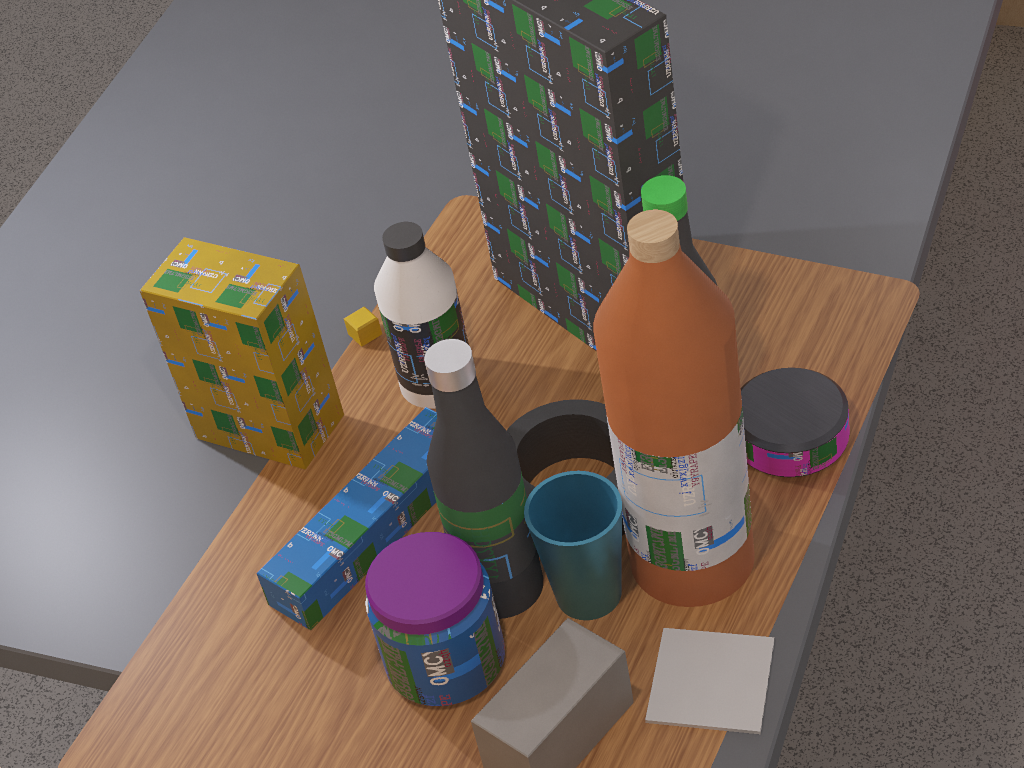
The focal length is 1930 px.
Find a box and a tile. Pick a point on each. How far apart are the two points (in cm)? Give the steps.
Box: at (556, 703), depth ≈ 121.8 cm
Tile: at (711, 680), depth ≈ 128.1 cm
Gap in the image plane ≈ 10.5 cm
Depth gap = 128.1 - 121.8 = 6.3 cm
Straight-line distance = √(gap in the image plane² + depth gap²) = √(10.5² + 6.3²) = 12.2 cm
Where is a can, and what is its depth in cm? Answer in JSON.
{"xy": [794, 422], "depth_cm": 138.9}
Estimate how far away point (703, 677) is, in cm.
128.4
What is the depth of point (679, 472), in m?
1.23
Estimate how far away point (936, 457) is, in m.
2.23
